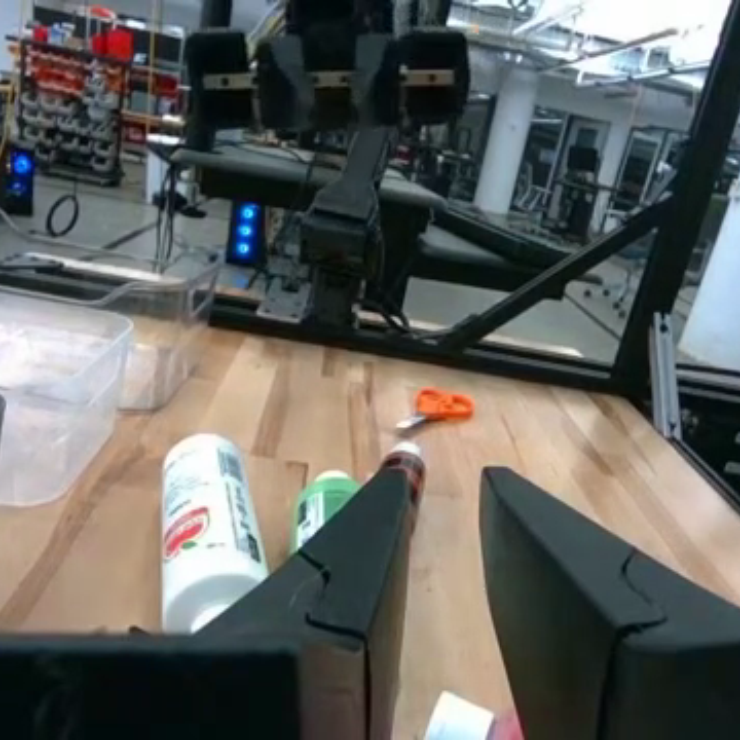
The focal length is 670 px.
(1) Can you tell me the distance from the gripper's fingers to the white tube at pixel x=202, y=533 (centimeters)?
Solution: 22.5 centimeters
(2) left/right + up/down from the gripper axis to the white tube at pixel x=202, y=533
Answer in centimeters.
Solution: left 9.5 centimeters / down 11.7 centimeters
